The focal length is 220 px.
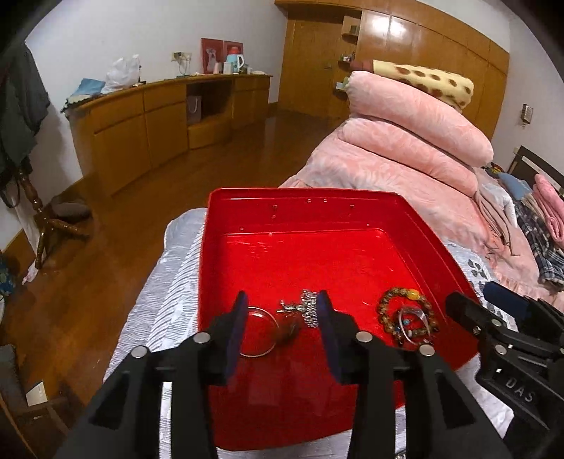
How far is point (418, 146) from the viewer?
2.040 feet

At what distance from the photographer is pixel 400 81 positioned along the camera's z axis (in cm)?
54.7

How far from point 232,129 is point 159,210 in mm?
1251

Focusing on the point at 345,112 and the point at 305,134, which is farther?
the point at 345,112

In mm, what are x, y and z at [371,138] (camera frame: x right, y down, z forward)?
(328, -372, 682)

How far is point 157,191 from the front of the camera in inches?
44.61

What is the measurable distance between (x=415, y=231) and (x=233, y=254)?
0.751 feet

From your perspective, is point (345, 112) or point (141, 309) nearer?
point (141, 309)

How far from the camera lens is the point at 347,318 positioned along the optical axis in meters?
0.091

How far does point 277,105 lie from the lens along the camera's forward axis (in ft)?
10.767

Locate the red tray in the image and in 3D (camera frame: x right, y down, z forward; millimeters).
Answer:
(416, 225), at (171, -19, 237)

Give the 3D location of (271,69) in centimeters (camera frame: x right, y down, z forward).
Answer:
(-16.8, -268.4, 262.5)

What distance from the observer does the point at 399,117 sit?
59.3 centimetres

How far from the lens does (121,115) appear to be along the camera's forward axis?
825mm

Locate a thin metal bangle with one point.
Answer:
(259, 332)

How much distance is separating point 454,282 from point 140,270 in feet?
3.213

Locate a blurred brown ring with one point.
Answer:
(289, 332)

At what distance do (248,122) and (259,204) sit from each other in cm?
226.7

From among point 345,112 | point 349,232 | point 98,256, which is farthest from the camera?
point 345,112

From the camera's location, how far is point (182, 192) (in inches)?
45.09
